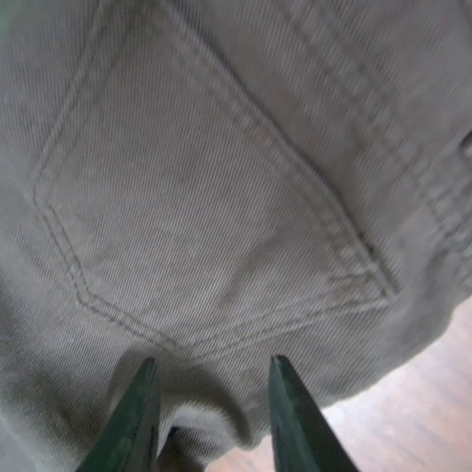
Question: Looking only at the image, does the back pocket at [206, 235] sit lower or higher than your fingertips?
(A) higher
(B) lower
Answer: A

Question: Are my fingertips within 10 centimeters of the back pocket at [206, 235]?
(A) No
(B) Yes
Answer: B

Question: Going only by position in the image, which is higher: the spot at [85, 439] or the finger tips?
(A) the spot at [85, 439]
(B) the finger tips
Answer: B

